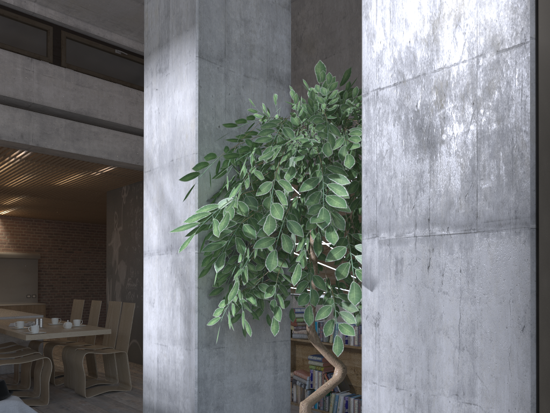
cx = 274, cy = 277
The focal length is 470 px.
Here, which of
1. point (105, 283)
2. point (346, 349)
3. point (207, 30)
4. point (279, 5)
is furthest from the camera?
point (105, 283)

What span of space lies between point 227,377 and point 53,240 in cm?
1366

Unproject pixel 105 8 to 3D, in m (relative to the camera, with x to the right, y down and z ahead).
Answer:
(-2.27, -3.59, 6.29)

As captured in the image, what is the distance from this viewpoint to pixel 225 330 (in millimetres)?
1828

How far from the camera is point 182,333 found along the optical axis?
5.91 feet

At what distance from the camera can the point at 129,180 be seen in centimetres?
830

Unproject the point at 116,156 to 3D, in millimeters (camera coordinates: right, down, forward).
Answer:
(-2334, -1774, 6925)

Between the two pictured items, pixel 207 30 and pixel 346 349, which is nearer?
pixel 207 30

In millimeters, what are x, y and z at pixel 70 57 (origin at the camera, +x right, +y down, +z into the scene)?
(-2862, -3073, 6579)

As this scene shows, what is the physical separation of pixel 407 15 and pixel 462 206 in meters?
0.48

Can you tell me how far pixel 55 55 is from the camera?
643cm

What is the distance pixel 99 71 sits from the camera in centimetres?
686

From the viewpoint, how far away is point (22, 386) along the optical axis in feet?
21.7

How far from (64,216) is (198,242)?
12.7m

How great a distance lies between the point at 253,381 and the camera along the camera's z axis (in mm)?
1926

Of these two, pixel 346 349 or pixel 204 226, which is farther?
pixel 346 349

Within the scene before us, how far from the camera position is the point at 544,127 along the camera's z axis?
89cm

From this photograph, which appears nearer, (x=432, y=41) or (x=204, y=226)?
(x=432, y=41)

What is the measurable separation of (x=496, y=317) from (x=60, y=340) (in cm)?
761

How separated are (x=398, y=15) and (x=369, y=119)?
0.80ft

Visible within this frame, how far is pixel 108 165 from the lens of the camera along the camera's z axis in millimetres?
7240

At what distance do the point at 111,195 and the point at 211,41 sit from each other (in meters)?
8.06

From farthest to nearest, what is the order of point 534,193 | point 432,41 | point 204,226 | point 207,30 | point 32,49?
point 32,49
point 207,30
point 204,226
point 432,41
point 534,193
